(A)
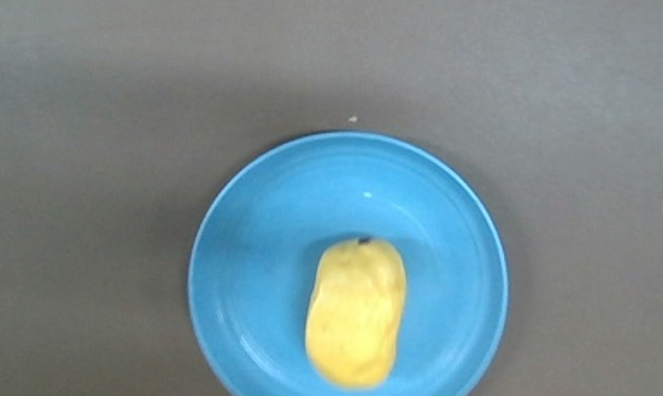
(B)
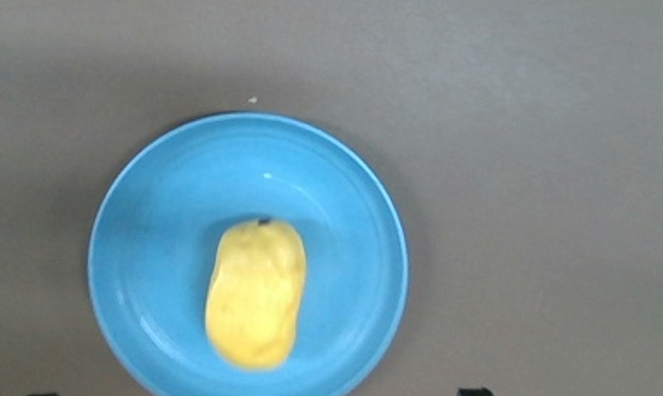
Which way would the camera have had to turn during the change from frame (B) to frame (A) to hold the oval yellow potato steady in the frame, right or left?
right
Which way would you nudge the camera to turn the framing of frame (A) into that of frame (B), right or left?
right
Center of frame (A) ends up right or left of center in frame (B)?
left
